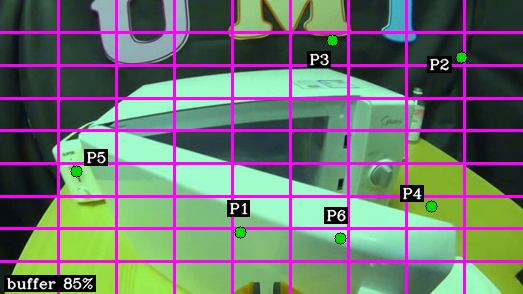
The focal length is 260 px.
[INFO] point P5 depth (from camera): 429 mm.
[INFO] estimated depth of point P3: 644 mm.
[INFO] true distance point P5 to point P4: 729 mm.
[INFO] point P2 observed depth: 716 mm.
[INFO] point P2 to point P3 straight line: 591 mm.
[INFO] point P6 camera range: 100 mm.
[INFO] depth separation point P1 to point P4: 281 mm.
